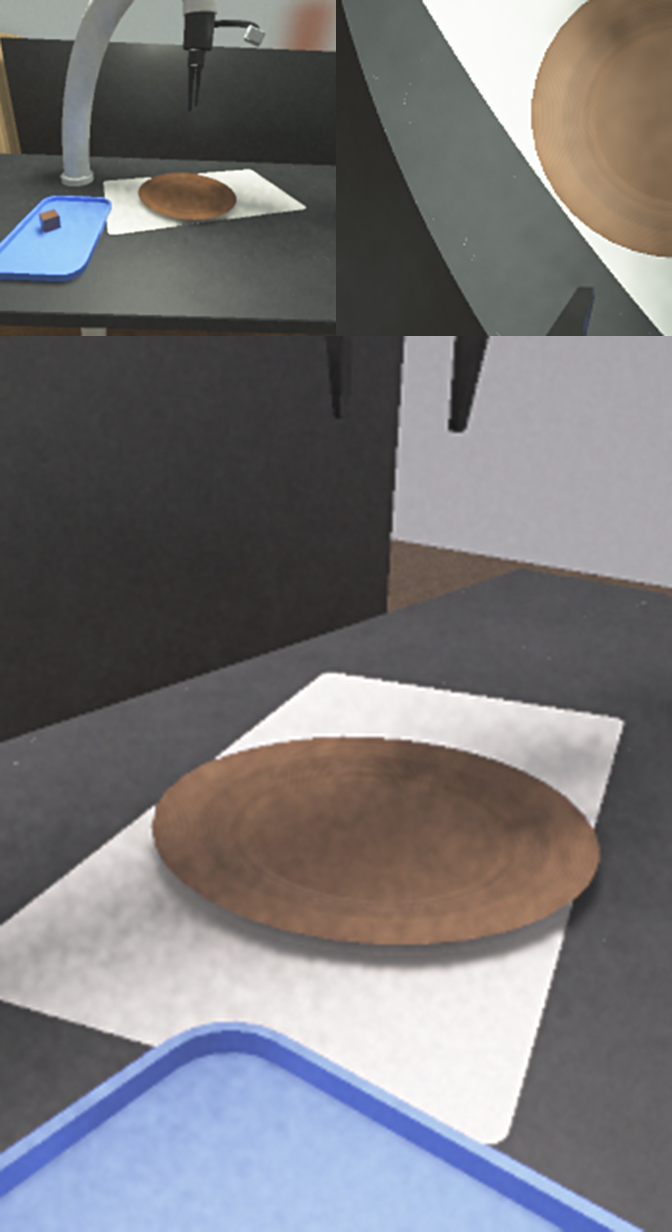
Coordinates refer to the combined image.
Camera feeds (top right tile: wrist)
the surface at (661, 149) camera range: 14.5 inches
range the surface at (566, 90) to the surface at (541, 279): 8.2 inches
the surface at (612, 52) z-depth: 13.8 inches
less depth (the surface at (566, 90) vs the surface at (534, 308)): the surface at (566, 90)
farther from lens, the surface at (603, 99) or the surface at (435, 176): the surface at (435, 176)
the surface at (541, 279) z-depth: 18.5 inches
